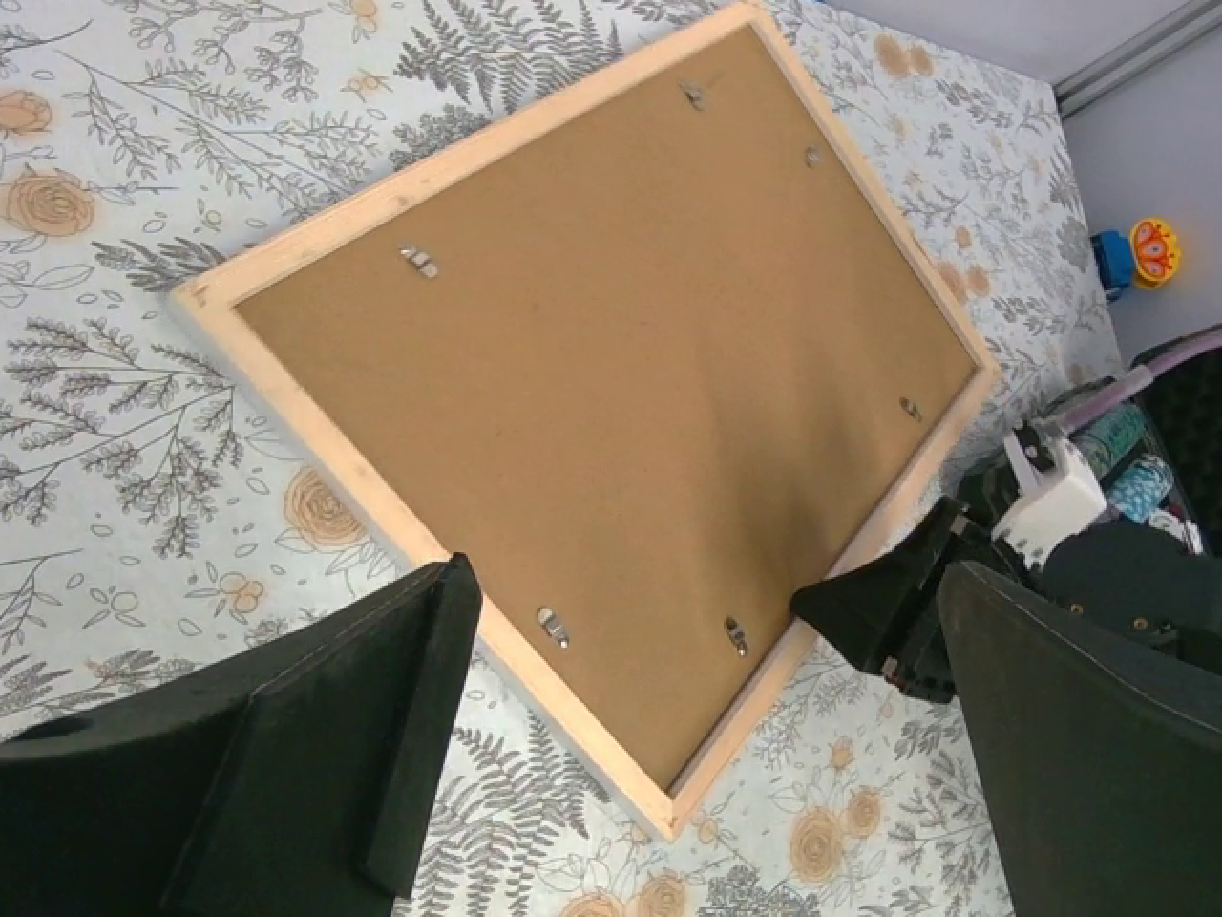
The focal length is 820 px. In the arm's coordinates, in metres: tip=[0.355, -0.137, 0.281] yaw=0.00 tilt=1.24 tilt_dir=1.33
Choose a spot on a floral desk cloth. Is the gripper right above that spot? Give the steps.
Floral desk cloth: at (138, 128)
Going straight down, the gripper lands at: (365, 653)
Gap right in the picture ≈ -0.121 m
Gap up in the picture ≈ 0.216 m
Picture right, in the arm's axes = (cos(yaw), sin(yaw)) = (cos(0.00), sin(0.00)) = (1.000, 0.000)
Picture up, in the arm's axes = (-sin(yaw), cos(yaw)) = (0.000, 1.000)
Move = gap right * picture right + gap up * picture up = -0.121 * (1.000, 0.000) + 0.216 * (0.000, 1.000) = (-0.121, 0.216) m
Goal = tip + move = (0.355, -0.137) + (-0.121, 0.216) = (0.234, 0.079) m
Length of the move = sqrt((-0.121)^2 + 0.216^2) = 0.248 m
Lined up (within 0.02 m)? 0.248 >= 0.02, so no
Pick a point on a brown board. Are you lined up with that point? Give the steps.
Brown board: at (638, 402)
Going straight down, the gripper lands at: (365, 653)
Gap right in the picture ≈ 0.126 m
Gap up in the picture ≈ 0.142 m
Picture right, in the arm's axes = (cos(yaw), sin(yaw)) = (cos(0.00), sin(0.00)) = (1.000, 0.000)
Picture up, in the arm's axes = (-sin(yaw), cos(yaw)) = (0.000, 1.000)
Move = gap right * picture right + gap up * picture up = 0.126 * (1.000, 0.000) + 0.142 * (0.000, 1.000) = (0.126, 0.142) m
Goal = tip + move = (0.355, -0.137) + (0.126, 0.142) = (0.481, 0.005) m
Length of the move = sqrt(0.126^2 + 0.142^2) = 0.190 m
Lined up (within 0.02 m)? 0.190 >= 0.02, so no
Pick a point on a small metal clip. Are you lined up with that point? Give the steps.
Small metal clip: at (548, 619)
Going straight down, the gripper lands at: (365, 653)
Gap right in the picture ≈ 0.083 m
Gap up in the picture ≈ 0.020 m
Picture right, in the arm's axes = (cos(yaw), sin(yaw)) = (cos(0.00), sin(0.00)) = (1.000, 0.000)
Picture up, in the arm's axes = (-sin(yaw), cos(yaw)) = (0.000, 1.000)
Move = gap right * picture right + gap up * picture up = 0.083 * (1.000, 0.000) + 0.020 * (0.000, 1.000) = (0.083, 0.020) m
Goal = tip + move = (0.355, -0.137) + (0.083, 0.020) = (0.438, -0.117) m
Length of the move = sqrt(0.083^2 + 0.020^2) = 0.085 m
Lined up (within 0.02 m)? 0.085 >= 0.02, so no
